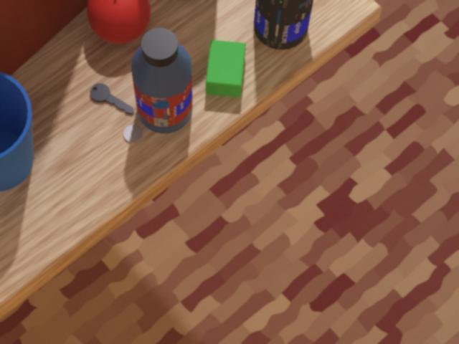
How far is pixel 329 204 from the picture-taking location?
1782mm

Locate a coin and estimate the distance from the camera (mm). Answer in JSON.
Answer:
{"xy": [133, 133], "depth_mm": 889}

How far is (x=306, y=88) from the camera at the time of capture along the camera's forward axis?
187.6 cm

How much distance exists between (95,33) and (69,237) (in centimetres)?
19.9

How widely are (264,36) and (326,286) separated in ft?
2.90

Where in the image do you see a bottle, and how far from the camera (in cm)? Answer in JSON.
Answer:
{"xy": [162, 82], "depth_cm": 81.0}

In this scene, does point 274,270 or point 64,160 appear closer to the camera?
point 64,160

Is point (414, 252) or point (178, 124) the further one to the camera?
point (414, 252)

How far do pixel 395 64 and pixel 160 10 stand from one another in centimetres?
103.7

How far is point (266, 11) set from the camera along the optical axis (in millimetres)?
874

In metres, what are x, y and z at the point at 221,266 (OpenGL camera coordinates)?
(-0.013, -0.169, -1.730)

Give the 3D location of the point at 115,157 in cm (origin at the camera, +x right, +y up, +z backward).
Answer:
(-10.4, 1.3, -88.1)

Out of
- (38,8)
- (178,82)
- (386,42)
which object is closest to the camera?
(178,82)

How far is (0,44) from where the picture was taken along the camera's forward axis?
0.86 metres

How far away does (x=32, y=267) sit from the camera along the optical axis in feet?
2.75

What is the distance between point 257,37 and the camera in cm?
93.0

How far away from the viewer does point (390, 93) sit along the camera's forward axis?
187.6cm

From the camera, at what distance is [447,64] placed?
1905 mm

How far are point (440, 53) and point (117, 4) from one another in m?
1.16
